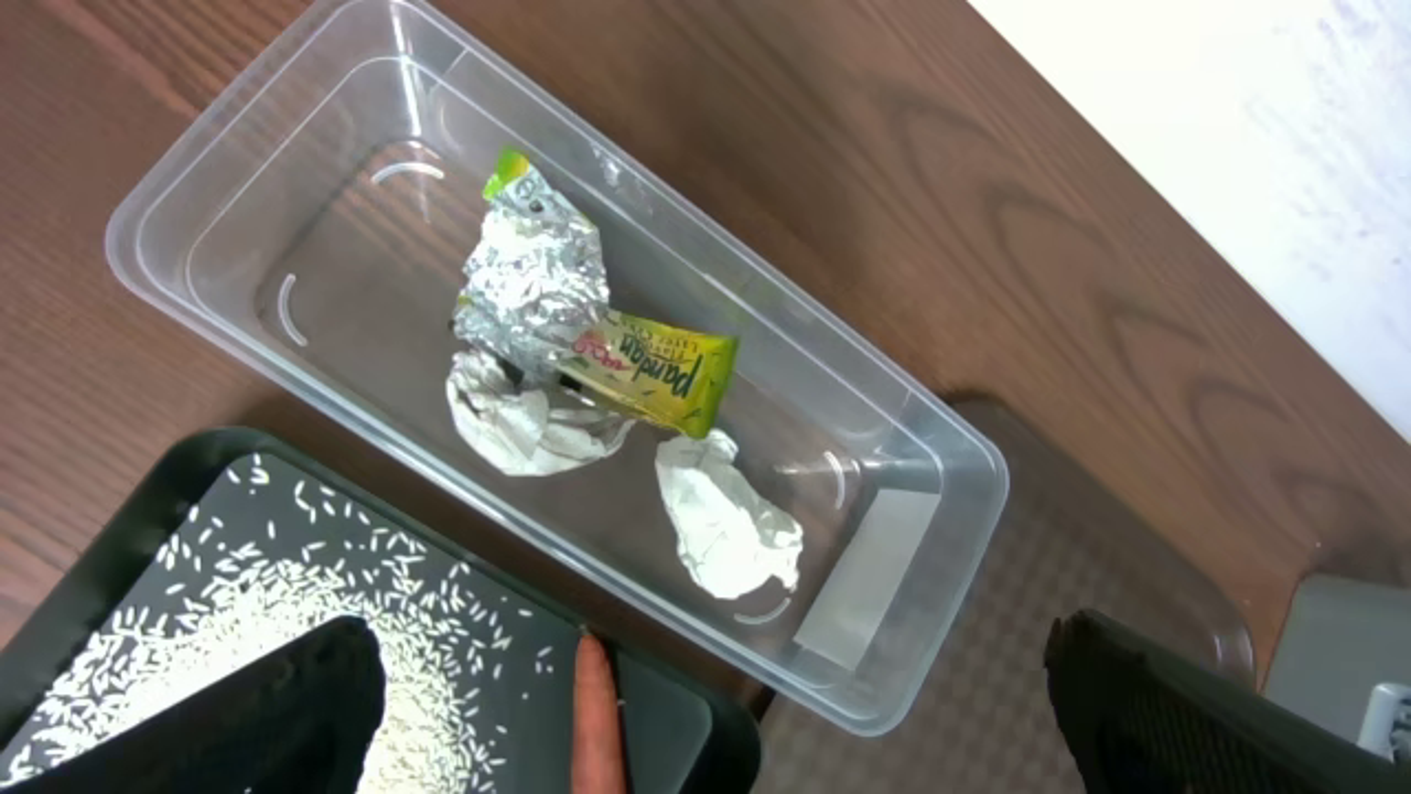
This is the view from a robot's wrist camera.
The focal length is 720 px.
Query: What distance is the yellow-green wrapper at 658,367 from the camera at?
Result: ~0.322 metres
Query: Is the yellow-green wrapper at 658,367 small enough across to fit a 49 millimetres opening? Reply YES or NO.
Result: NO
